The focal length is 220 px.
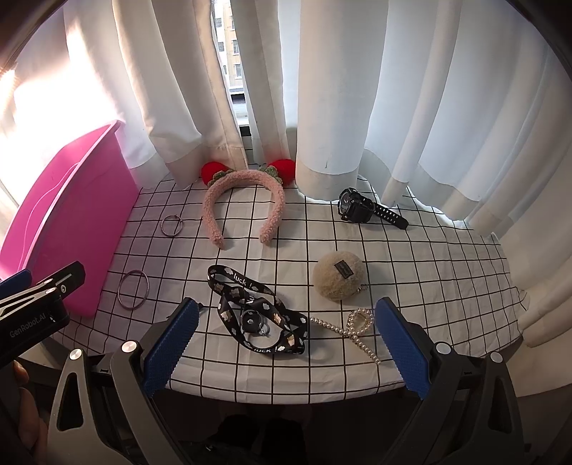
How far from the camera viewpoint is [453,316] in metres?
0.277

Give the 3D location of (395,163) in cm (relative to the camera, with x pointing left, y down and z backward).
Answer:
(-18.7, -13.9, -32.2)

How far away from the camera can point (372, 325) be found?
283 millimetres

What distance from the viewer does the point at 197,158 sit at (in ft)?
1.321

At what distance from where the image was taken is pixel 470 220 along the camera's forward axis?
0.362m

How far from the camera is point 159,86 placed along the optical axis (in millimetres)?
244

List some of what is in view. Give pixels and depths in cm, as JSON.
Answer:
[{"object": "curtain", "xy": [335, 89], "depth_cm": 21.9}]

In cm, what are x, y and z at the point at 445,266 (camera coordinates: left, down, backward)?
(-29.6, 4.1, -32.7)

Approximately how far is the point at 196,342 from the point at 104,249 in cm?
24.9

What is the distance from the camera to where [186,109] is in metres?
0.315

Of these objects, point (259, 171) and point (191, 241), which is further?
point (259, 171)

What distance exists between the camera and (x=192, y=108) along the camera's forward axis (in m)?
0.308

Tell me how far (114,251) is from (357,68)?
1.660 feet

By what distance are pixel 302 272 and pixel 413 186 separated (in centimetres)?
29.4

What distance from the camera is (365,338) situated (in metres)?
0.273

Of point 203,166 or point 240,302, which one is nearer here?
point 240,302

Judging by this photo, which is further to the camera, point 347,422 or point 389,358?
point 347,422

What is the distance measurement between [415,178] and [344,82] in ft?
0.836
